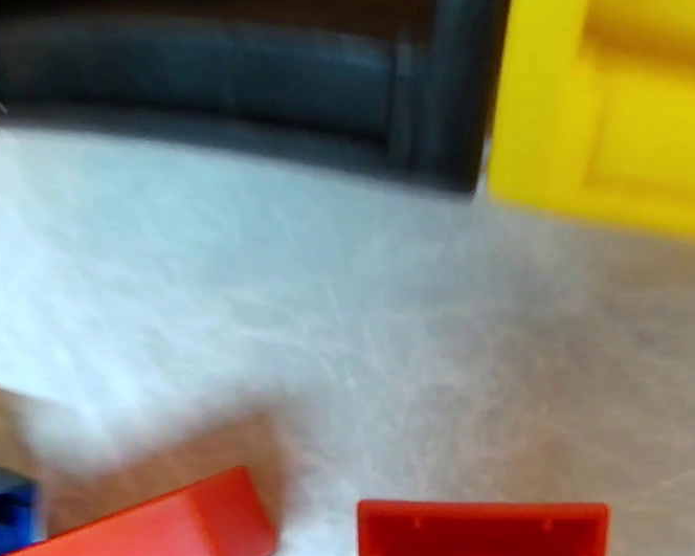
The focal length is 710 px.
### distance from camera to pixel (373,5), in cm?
~15.1 cm

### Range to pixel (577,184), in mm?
~106 mm

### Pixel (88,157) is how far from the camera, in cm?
~16.5 cm

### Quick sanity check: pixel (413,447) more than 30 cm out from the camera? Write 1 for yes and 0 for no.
0

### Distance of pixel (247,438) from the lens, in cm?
~14.8 cm

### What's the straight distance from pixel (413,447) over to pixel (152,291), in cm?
~6.8 cm

